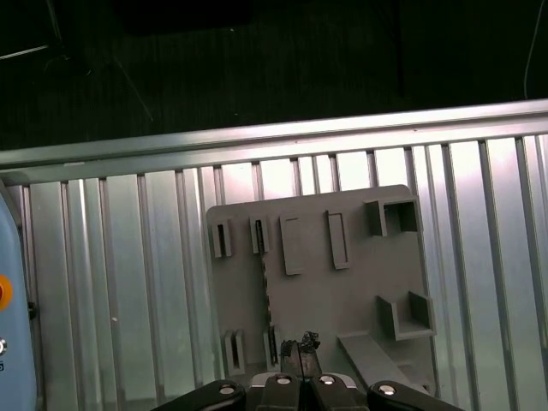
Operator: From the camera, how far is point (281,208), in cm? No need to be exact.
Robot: 34
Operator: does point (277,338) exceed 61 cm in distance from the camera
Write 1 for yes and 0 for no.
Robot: 0
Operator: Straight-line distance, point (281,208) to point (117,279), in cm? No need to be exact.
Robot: 18
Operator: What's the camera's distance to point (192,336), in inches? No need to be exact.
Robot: 13
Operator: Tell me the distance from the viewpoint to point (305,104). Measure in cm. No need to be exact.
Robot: 111
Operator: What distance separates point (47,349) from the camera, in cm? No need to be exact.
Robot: 34
